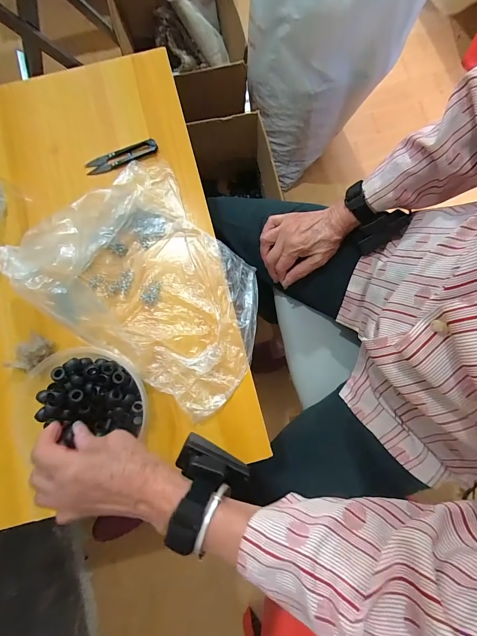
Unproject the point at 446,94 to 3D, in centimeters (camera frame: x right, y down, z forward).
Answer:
(70.5, -75.6, 100.5)

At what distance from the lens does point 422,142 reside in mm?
338

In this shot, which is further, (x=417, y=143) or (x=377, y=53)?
(x=377, y=53)

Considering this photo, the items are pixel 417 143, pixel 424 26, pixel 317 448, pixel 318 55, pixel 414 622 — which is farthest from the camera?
pixel 424 26

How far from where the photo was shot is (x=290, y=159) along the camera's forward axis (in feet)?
2.847

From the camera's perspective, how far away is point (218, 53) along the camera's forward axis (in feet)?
2.863

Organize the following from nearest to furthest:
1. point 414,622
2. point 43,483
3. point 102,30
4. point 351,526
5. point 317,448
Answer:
point 414,622 < point 351,526 < point 43,483 < point 317,448 < point 102,30

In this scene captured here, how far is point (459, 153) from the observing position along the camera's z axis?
1.043ft

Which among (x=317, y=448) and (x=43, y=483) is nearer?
(x=43, y=483)

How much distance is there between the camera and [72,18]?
2.870 feet

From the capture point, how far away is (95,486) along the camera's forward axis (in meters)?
0.254

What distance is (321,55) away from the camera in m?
0.618

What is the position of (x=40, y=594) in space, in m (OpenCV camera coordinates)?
(-0.443, 0.620, 0.690)

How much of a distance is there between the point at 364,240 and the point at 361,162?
28.59 inches

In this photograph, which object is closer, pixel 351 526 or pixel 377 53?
pixel 351 526

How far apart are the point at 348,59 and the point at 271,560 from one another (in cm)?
84.6

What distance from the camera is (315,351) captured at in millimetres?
505

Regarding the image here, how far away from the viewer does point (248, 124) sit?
73.3 centimetres

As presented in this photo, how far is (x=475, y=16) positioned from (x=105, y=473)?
176.3 centimetres

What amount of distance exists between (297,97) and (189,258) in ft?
1.892

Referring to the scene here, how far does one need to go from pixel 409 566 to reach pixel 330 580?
0.189 ft

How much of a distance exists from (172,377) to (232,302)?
12.1 cm

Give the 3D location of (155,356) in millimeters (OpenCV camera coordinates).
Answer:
(-106, 49, 389)
